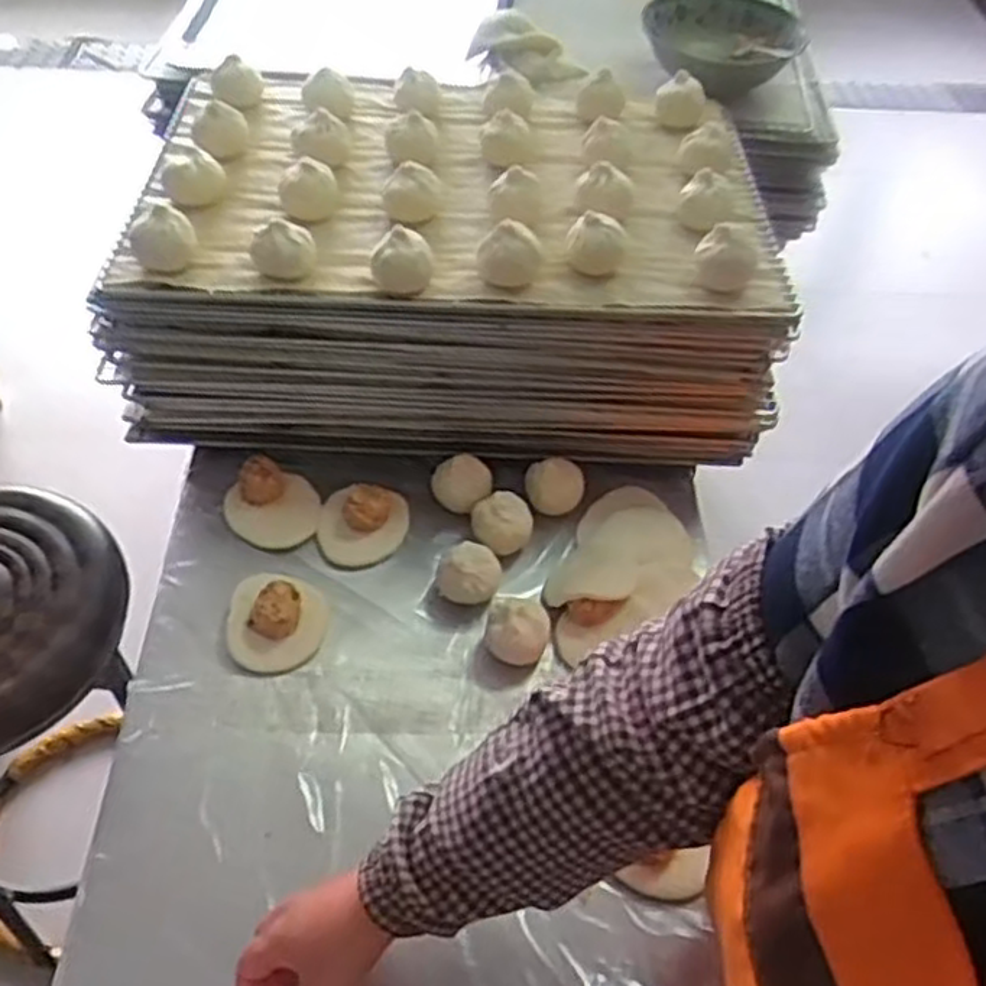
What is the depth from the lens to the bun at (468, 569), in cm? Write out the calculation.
Opposite edges: (436, 572), (502, 572)
Actual span parallel to the image plane ≈ 5.7 cm
Span in pixels = 502 − 436 = 66 px
Focal length ≈ 930 px
Distance = focal length × actual span ÷ span in pixels = 930 × 5.7 ÷ 66 = 80.3 cm
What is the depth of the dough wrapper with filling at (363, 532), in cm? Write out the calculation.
Opposite edges: (317, 525), (409, 525)
Actual span parallel to the image plane ≈ 8.3 cm
Span in pixels = 409 − 317 = 92 px
Distance = focal length × actual span ÷ span in pixels = 930 × 8.3 ÷ 92 = 83.9 cm
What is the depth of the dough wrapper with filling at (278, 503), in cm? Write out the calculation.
Opposite edges: (229, 488), (314, 535)
Actual span parallel to the image plane ≈ 8.8 cm
Span in pixels = √((314 − 229)² + (535 − 488)²) = 97 px
Distance = focal length × actual span ÷ span in pixels = 930 × 8.8 ÷ 97 = 84.4 cm
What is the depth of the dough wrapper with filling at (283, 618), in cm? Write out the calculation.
Opposite edges: (225, 624), (328, 624)
Actual span parallel to the image plane ≈ 8.3 cm
Span in pixels = 328 − 225 = 103 px
Distance = focal length × actual span ÷ span in pixels = 930 × 8.3 ÷ 103 = 74.9 cm
